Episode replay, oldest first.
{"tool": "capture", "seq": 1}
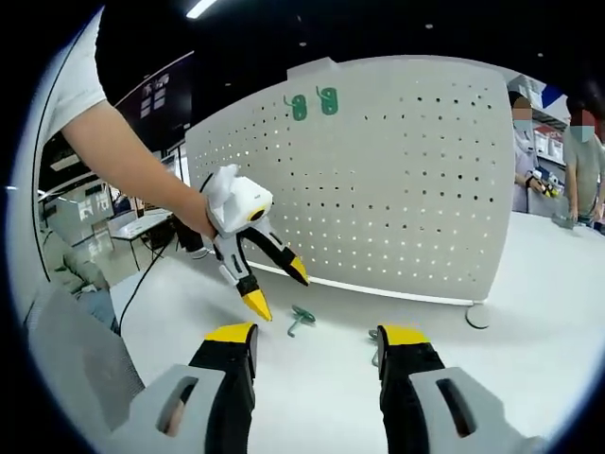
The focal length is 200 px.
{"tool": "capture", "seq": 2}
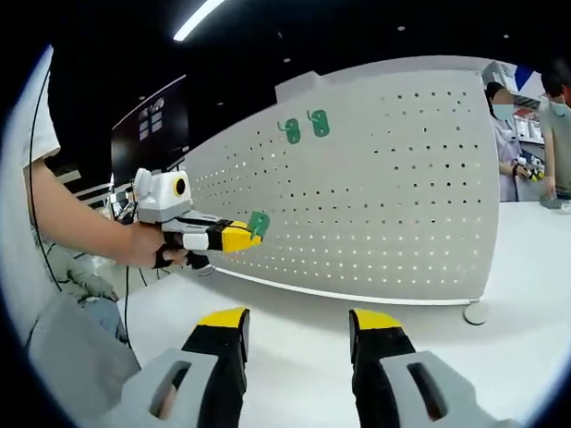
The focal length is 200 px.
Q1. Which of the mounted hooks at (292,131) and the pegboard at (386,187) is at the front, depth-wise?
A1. The pegboard

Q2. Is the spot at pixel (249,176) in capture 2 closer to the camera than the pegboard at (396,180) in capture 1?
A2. No

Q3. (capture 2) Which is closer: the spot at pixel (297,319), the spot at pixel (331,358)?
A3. The spot at pixel (331,358)

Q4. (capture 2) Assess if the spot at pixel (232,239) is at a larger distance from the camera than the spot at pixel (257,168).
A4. No

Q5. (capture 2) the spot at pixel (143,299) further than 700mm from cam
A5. No

